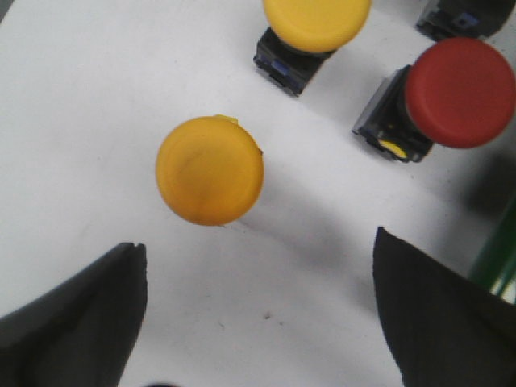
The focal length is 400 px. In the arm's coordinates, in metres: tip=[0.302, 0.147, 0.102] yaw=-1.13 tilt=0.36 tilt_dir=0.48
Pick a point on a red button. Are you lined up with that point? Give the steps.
Red button: at (460, 91)
Spot straight below the gripper: (255, 238)
Error right in the image ≈ 0.069 m
Error up in the image ≈ 0.065 m
Image right, in the arm's axes = (cos(yaw), sin(yaw)) = (cos(-1.13), sin(-1.13)) = (0.427, -0.904)
Image up, in the arm's axes = (-sin(yaw), cos(yaw)) = (0.904, 0.427)
Move = error right · image right + error up · image up = 0.069 · (0.427, -0.904) + 0.065 · (0.904, 0.427) = (0.088, -0.035) m
Goal = tip + move = (0.302, 0.147) + (0.088, -0.035) = (0.390, 0.112) m
Length of the move = √(0.088² + (-0.035)²) = 0.095 m
Lined up (within 0.02 m)? 0.095 ≥ 0.02, so no
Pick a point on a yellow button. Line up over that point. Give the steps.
Yellow button: at (209, 171)
Spot straight below the gripper: (255, 238)
Error right in the image ≈ -0.018 m
Error up in the image ≈ 0.034 m
Image right, in the arm's axes = (cos(yaw), sin(yaw)) = (cos(-1.13), sin(-1.13)) = (0.427, -0.904)
Image up, in the arm's axes = (-sin(yaw), cos(yaw)) = (0.904, 0.427)
Move = error right · image right + error up · image up = -0.018 · (0.427, -0.904) + 0.034 · (0.904, 0.427) = (0.023, 0.031) m
Goal = tip + move = (0.302, 0.147) + (0.023, 0.031) = (0.325, 0.178) m
Length of the move = √(0.023² + 0.031²) = 0.039 m
Lined up to begin with (within 0.02 m)? 0.039 ≥ 0.02, so no
